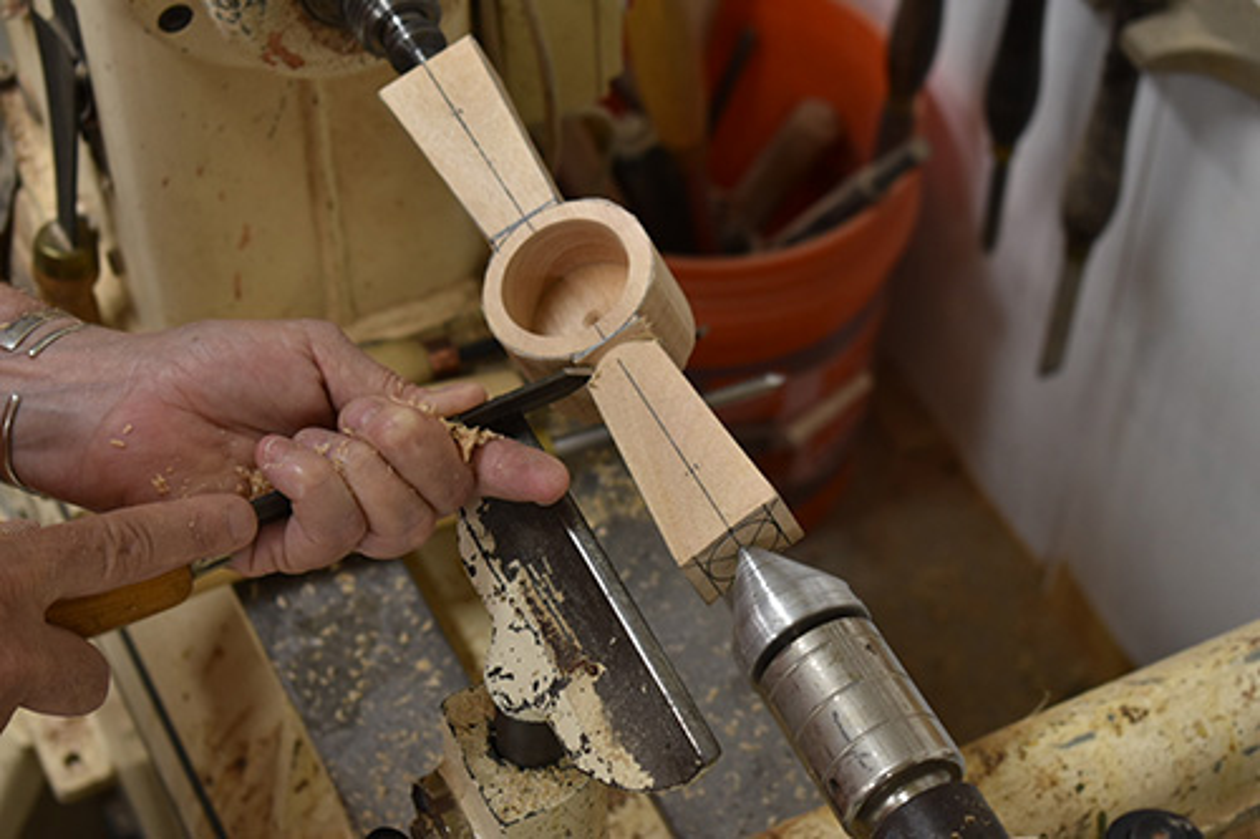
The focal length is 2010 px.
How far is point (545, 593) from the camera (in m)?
0.757
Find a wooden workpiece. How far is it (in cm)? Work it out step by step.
Position in the image: (593, 316)
Opposite edges: (427, 64), (744, 542)
Size in pixels = √((744 − 427)² + (542 − 64)²) = 574 px
Actual size ≈ 22.0 cm
Depth = focal length × actual size / size in pixels = 2010 × 22.0 / 574 = 77.0 cm
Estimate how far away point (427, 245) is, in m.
0.996
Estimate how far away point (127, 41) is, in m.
0.854
